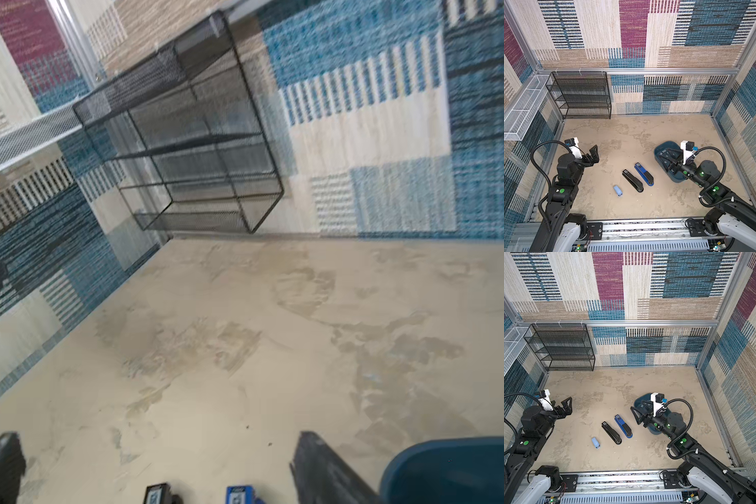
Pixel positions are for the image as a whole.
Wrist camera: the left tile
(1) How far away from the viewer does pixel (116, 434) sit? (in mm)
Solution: I'd say 427 mm.
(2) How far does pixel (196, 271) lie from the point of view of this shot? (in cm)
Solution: It's roughly 71.9 cm from the lens.
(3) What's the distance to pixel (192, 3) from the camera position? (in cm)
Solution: I'd say 57.6 cm.
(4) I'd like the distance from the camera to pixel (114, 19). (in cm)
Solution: It's roughly 66.0 cm from the lens.
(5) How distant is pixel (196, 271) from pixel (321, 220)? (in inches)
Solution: Close to 10.1 in.
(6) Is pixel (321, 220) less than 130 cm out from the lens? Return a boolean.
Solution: true
